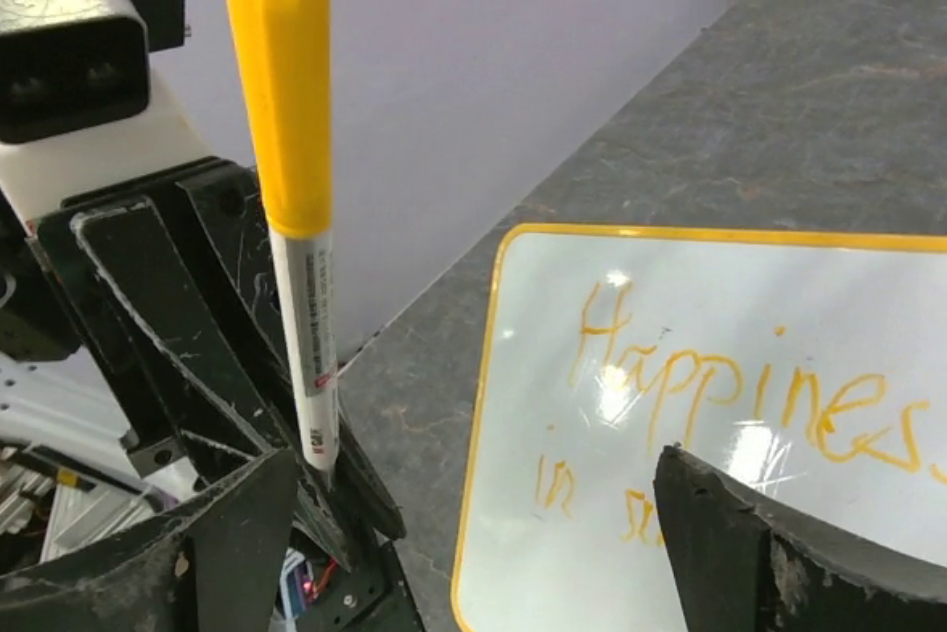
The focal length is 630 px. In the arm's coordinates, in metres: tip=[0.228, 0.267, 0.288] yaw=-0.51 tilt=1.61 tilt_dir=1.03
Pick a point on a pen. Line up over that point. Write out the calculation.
Pen: pixel (282, 36)
Where the gripper would land: (474, 464)
Offset right in the picture ≈ 0.034 m (as if seen from straight overhead; perspective puts the point's pixel left of the landing spot)
Offset up in the picture ≈ -0.005 m (as if seen from straight overhead; perspective puts the point's pixel above the landing spot)
Picture right, in the arm's axes = (cos(yaw), sin(yaw)) = (cos(-0.51), sin(-0.51)) = (0.873, -0.488)
Picture up, in the arm's axes = (-sin(yaw), cos(yaw)) = (0.488, 0.873)
Move = offset right × picture right + offset up × picture up = 0.034 × (0.873, -0.488) + (-0.005) × (0.488, 0.873) = (0.027, -0.021) m
New position = tip + move = (0.228, 0.267) + (0.027, -0.021) = (0.255, 0.246) m
Length of the move = √(0.027² + (-0.021)²) = 0.034 m
Lined up already (within 0.02 m)? 0.034 ≥ 0.02, so no
